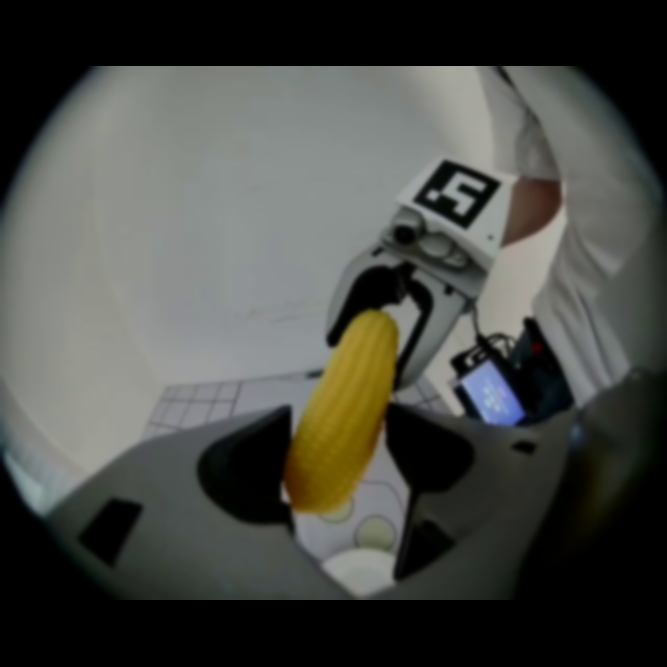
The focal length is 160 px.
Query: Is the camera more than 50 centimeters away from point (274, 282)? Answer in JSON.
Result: {"answer": false}
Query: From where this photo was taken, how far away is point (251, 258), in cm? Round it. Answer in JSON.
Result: {"answer_cm": 20}
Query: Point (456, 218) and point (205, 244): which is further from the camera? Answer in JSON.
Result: {"answer": "point (205, 244)"}
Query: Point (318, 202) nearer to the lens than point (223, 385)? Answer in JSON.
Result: {"answer": true}
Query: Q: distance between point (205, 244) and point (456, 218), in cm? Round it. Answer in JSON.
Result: {"answer_cm": 29}
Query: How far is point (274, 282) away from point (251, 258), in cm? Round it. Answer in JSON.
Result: {"answer_cm": 5}
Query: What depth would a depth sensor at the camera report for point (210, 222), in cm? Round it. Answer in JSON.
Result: {"answer_cm": 16}
